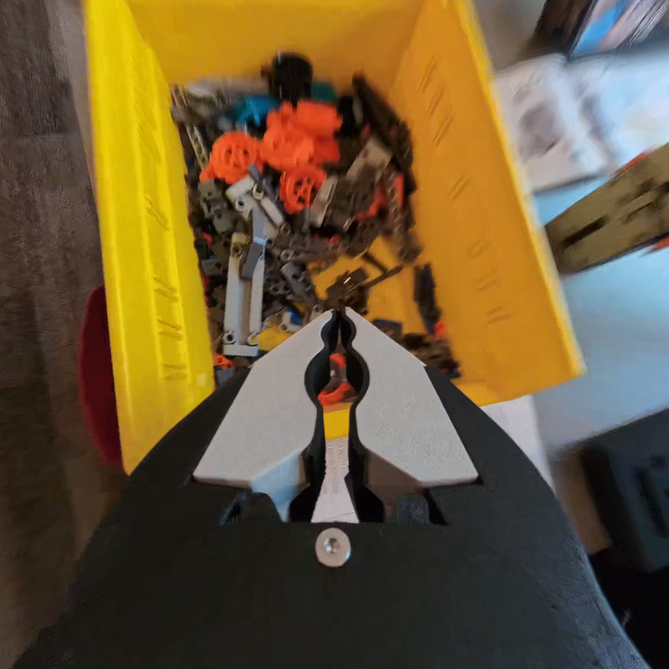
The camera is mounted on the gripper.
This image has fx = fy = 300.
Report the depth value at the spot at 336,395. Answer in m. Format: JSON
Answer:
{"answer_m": 0.217}
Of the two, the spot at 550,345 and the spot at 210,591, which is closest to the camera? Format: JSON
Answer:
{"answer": "spot at 210,591"}
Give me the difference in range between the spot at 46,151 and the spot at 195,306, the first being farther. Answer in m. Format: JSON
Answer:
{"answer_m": 0.759}
